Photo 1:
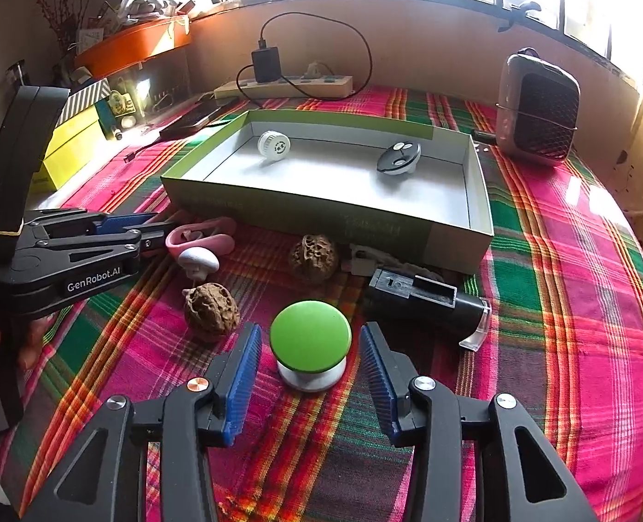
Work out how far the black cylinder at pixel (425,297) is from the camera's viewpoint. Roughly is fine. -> 0.13 m.
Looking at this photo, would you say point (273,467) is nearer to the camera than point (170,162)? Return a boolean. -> True
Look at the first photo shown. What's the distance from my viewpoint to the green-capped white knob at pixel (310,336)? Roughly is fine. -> 0.11 m.
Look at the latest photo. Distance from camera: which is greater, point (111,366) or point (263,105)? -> Point (263,105).
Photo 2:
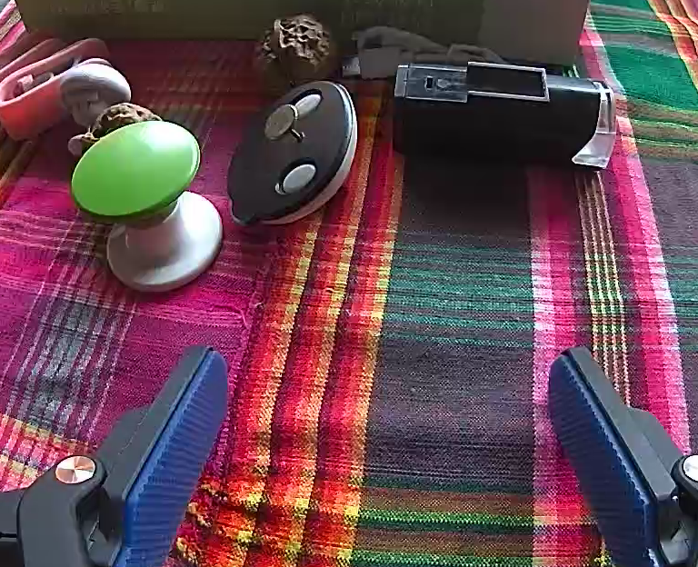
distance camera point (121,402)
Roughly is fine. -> 0.12 m.
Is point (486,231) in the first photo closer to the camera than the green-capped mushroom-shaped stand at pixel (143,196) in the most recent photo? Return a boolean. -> False
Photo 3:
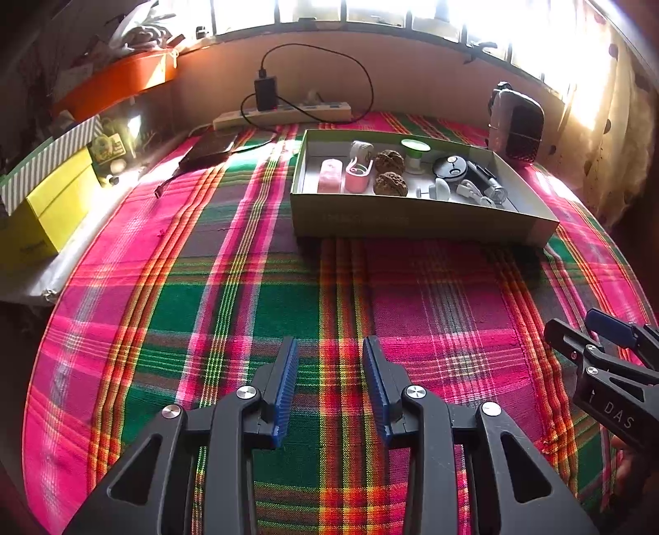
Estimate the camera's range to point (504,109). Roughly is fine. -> 0.25 m.
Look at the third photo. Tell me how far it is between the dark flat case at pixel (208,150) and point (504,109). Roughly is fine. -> 0.43 m.
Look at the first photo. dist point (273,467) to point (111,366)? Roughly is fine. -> 0.11 m.
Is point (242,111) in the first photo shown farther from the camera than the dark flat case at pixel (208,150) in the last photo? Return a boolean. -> True
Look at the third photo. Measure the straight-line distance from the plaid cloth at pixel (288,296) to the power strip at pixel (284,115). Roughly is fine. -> 0.38 m.
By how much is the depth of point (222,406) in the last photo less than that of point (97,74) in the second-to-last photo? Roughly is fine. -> 0.09 m.
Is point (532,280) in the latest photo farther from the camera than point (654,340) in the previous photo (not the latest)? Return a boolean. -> True
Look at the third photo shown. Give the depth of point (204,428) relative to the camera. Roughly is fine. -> 0.06 m.
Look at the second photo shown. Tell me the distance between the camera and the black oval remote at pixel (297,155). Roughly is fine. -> 0.14 m.
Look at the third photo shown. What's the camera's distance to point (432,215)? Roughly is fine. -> 0.16 m.
